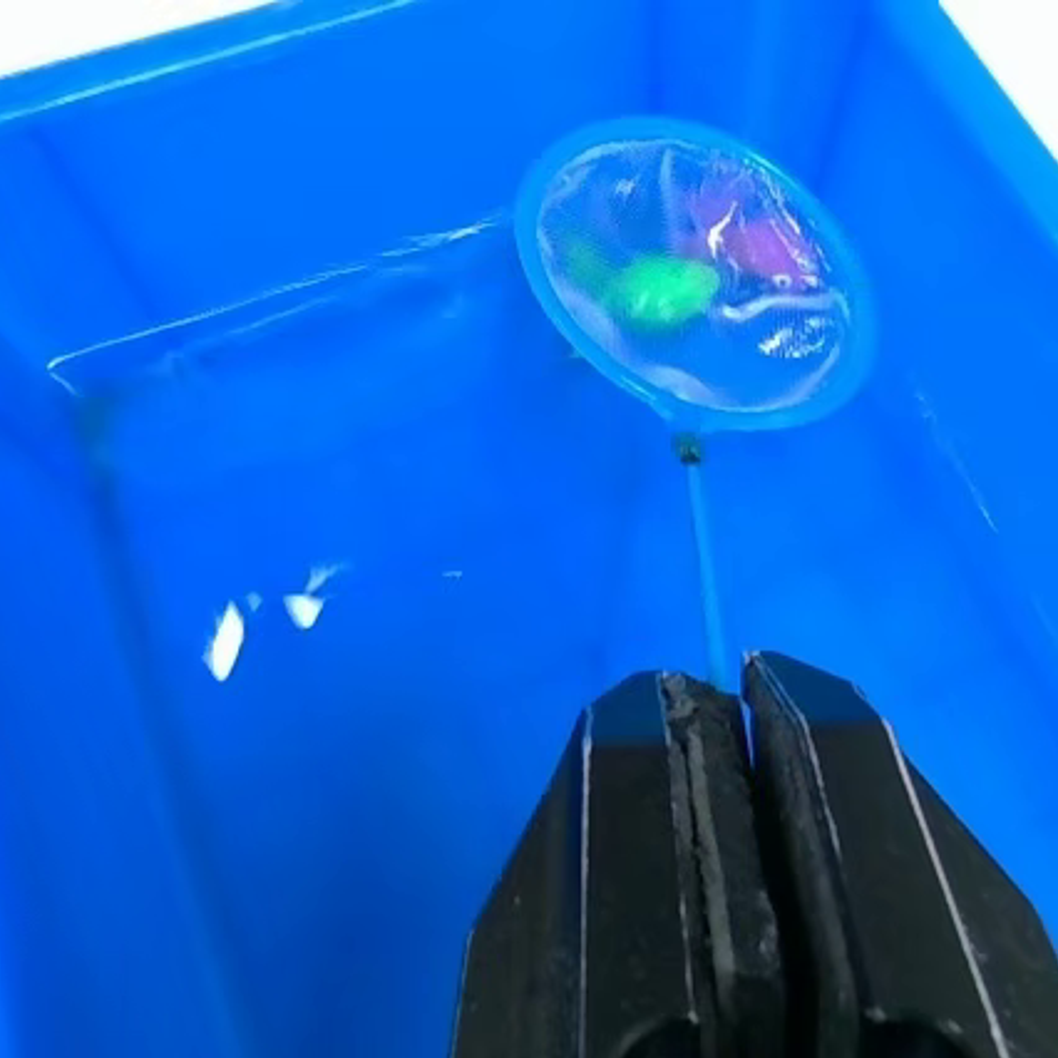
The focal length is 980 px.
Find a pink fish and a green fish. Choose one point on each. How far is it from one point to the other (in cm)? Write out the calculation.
Pink fish: pixel (768, 244), depth ~ 16.8 cm
Green fish: pixel (656, 291), depth ~ 17.2 cm
Difference across the image ~ 2.0 cm
Depth difference = 17.2 - 16.8 = 0.4 cm
Straight-line distance = sqrt(difference across the image**2 + depth difference**2) = sqrt(2.0**2 + 0.4**2) = 2.0 cm
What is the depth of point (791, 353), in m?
0.17
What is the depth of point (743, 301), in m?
0.17
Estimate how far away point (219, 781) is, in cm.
17.3
